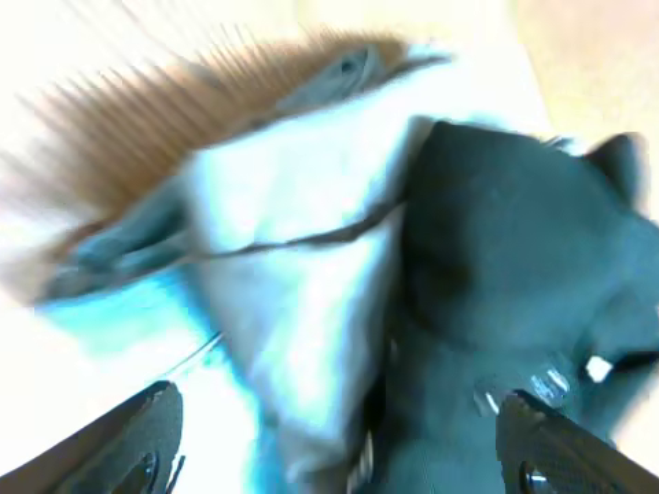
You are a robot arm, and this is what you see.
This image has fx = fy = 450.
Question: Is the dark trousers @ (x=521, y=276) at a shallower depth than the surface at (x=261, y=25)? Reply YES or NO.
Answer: YES

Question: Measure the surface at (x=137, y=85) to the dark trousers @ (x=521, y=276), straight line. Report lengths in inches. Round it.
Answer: 7 inches

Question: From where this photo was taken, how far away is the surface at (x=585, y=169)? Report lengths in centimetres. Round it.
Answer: 16 centimetres

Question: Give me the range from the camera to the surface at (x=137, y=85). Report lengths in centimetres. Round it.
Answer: 19 centimetres

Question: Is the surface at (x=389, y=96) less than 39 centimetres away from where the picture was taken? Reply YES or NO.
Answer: YES

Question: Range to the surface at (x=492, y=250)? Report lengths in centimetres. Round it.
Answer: 15 centimetres

